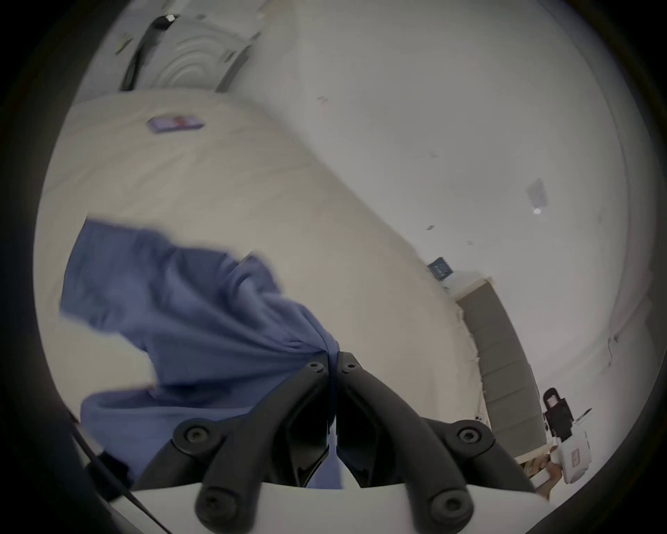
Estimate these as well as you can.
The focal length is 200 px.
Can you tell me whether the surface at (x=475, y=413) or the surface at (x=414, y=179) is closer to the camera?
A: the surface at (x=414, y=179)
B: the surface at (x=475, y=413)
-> B
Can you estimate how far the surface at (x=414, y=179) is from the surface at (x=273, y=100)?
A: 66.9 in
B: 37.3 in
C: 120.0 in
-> B
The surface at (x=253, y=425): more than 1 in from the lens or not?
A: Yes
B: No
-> A
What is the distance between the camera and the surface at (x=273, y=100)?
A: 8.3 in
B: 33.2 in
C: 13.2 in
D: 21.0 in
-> B
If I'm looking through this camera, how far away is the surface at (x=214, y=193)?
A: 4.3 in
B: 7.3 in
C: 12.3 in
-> C
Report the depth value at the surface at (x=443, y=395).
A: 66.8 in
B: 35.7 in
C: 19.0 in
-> C
